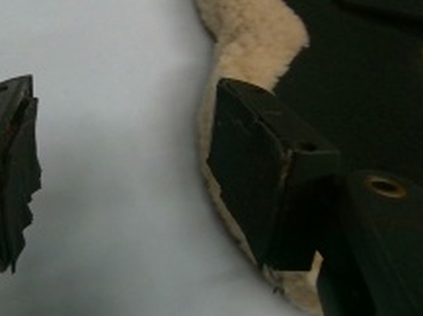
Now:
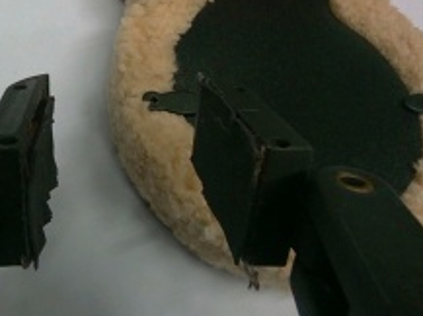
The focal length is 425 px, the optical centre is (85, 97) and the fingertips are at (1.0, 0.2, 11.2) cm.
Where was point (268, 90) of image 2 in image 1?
[364, 140]
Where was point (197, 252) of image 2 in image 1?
[289, 295]
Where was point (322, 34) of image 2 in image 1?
[418, 88]
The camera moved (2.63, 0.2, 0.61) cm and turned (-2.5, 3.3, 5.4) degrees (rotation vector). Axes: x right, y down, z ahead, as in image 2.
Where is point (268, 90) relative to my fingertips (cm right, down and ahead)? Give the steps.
In image 1: (364, 140)
Lens distortion: small
Without the rotation = (364, 140) rotated by (2.5, -3.3, -5.4) degrees = (332, 96)
Parallax in x = 332 - 268 = 64 px
Pixels from centre = 332 - 85 = 247 px
Depth = (focal length * move right - pixels from centre * move ahead) / parallax = (425 * 2.63 - 247 * 0.61) / 64 = (1117.75 - 150.67) / 64 = 967.08 / 64 = 15.1 cm
Right of the camera = (x - centre x) * depth / focal length = (268 - 85) * 15.1 / 425 = 6.5 cm
Down from the camera = (y - centre y) * depth / focal length = (90 - 97) * 15.1 / 425 = -0.2 cm
From the fingertips = (right, down, depth) - fingertips = (6.5, -0.2, 15.1) - (1.0, 0.2, 11.2) = (5.5, -0.4, 3.9) cm
Between the fingers? no
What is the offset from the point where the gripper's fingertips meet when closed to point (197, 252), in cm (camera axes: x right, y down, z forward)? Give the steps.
In image 1: (289, 295)
Lens distortion: small
Without the rotation = (289, 295) rotated by (2.5, -3.3, -5.4) degrees = (272, 250)
Parallax in x = 272 - 197 = 75 px
Pixels from centre = 272 - 85 = 187 px
Depth = (focal length * move right - pixels from centre * move ahead) / parallax = (425 * 2.63 - 187 * 0.61) / 75 = (1117.75 - 114.07) / 75 = 1003.68 / 75 = 13.4 cm
Right of the camera = (x - centre x) * depth / focal length = (197 - 85) * 13.4 / 425 = 3.5 cm
Down from the camera = (y - centre y) * depth / focal length = (252 - 97) * 13.4 / 425 = 4.9 cm
From the fingertips = (right, down, depth) - fingertips = (3.5, 4.9, 13.4) - (1.0, 0.2, 11.2) = (2.5, 4.7, 2.2) cm
Between the fingers? no
